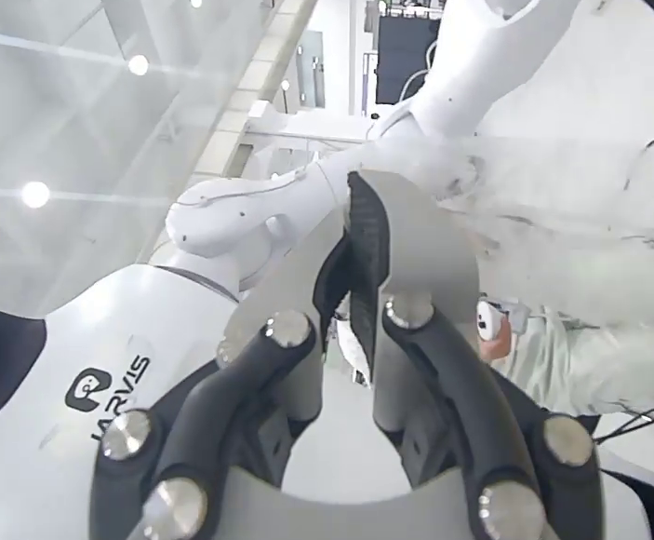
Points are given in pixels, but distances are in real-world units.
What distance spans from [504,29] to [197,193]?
38.9 cm

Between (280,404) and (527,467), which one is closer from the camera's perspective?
(527,467)

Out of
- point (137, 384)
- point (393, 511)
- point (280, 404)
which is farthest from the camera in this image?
point (137, 384)

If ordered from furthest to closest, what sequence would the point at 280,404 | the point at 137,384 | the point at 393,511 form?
the point at 137,384
the point at 280,404
the point at 393,511

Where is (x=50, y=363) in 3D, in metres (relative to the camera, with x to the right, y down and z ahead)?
(-0.224, 0.075, 0.380)

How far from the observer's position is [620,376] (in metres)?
0.797

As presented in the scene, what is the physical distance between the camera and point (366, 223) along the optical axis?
10.7cm

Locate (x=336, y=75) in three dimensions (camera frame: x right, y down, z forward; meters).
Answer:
(0.060, -2.679, 5.949)

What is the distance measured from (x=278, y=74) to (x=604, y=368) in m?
5.847

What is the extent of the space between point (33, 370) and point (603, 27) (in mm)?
2450

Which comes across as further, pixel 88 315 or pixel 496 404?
pixel 88 315

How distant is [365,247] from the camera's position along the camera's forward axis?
10.6cm

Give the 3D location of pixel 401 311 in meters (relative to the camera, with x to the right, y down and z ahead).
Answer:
(0.013, 0.008, 0.084)

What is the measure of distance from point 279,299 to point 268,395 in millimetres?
21

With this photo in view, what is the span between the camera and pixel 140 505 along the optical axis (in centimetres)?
6.6

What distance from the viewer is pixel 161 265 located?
502mm

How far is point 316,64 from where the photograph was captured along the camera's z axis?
19.616 feet

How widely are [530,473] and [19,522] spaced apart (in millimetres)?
381

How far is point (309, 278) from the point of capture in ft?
0.328

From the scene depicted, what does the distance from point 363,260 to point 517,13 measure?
0.308 m

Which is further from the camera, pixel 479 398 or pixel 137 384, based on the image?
pixel 137 384

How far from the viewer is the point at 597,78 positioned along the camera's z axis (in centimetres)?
191.0

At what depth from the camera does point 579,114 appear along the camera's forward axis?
2.074m
